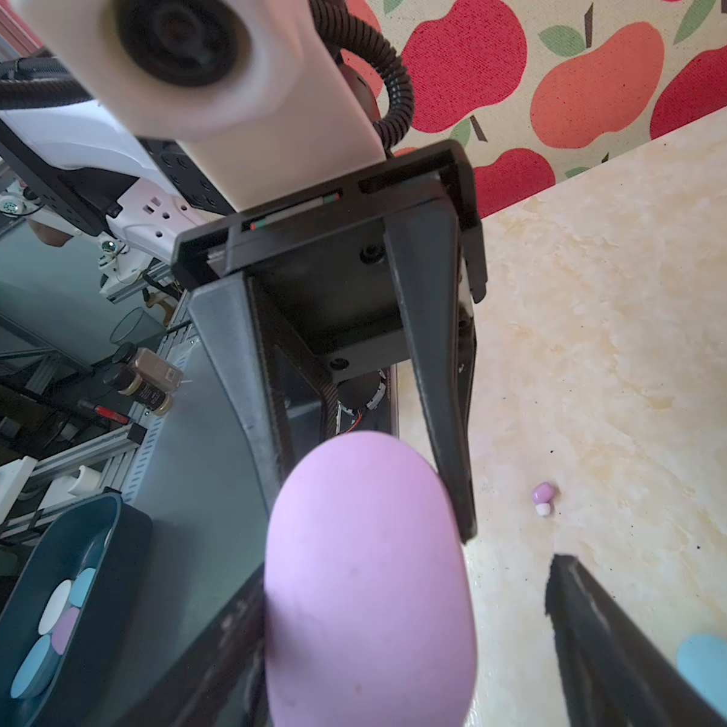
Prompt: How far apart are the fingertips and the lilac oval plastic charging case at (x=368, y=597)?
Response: about 20 mm

